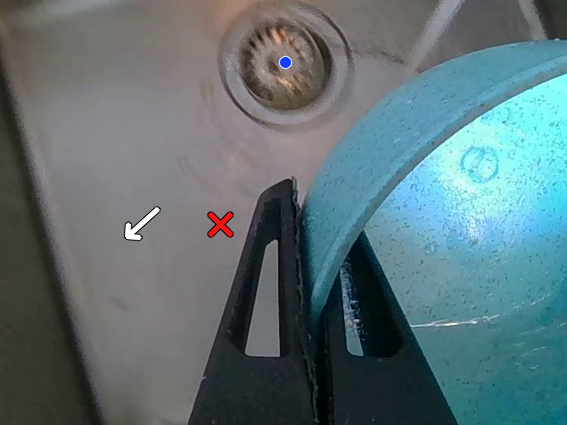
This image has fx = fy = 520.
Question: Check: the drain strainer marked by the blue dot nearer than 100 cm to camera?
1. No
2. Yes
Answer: 2. Yes

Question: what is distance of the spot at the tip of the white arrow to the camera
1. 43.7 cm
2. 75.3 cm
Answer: 1. 43.7 cm

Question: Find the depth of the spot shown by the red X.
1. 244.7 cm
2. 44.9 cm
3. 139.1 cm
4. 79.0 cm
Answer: 2. 44.9 cm

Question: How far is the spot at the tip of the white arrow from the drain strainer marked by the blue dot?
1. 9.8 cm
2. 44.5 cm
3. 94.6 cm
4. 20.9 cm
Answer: 4. 20.9 cm

